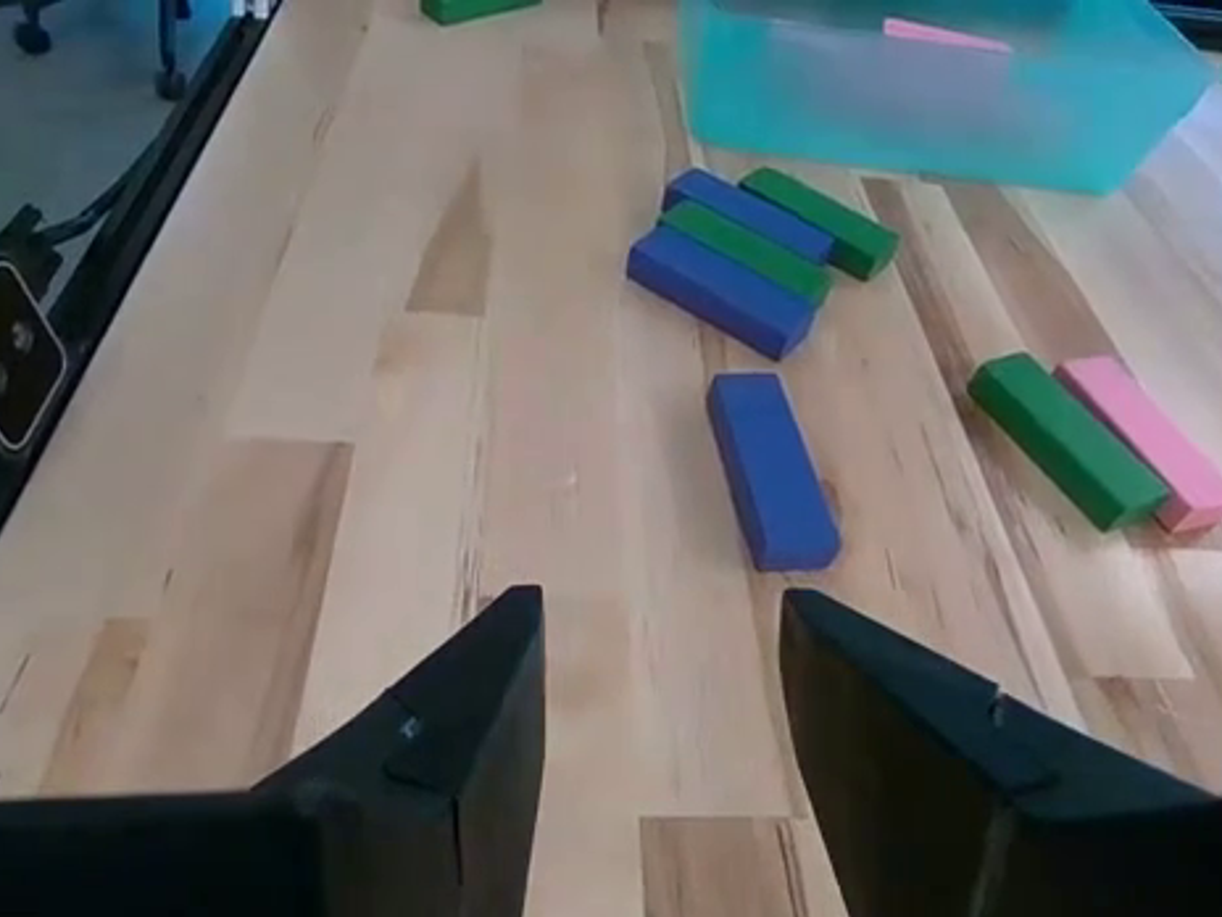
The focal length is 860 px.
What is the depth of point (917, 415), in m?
0.324
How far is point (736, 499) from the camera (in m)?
0.283
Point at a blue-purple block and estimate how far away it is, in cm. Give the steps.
Location: (767, 467)
Endpoints: (731, 485), (809, 459)
Apparent size = sqrt((809 - 731)^2 + (485 - 459)^2) = 82 px
Actual size: about 2.8 cm
Distance from the camera = focal length * actual size / apparent size = 860 * 2.8 / 82 = 29.4 cm
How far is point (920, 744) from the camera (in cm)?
7.2
